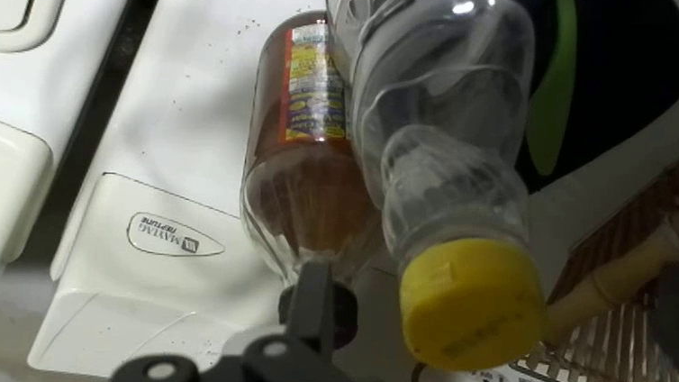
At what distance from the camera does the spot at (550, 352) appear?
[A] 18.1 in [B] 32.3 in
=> A
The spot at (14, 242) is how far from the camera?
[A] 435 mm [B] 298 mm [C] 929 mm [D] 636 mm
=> A
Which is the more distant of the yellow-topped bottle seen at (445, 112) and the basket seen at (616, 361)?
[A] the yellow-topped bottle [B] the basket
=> B
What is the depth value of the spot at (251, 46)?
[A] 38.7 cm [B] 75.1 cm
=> A
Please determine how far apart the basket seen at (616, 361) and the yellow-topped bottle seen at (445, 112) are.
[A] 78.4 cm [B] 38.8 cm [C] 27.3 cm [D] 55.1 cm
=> B
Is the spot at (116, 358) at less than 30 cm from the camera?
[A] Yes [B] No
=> B
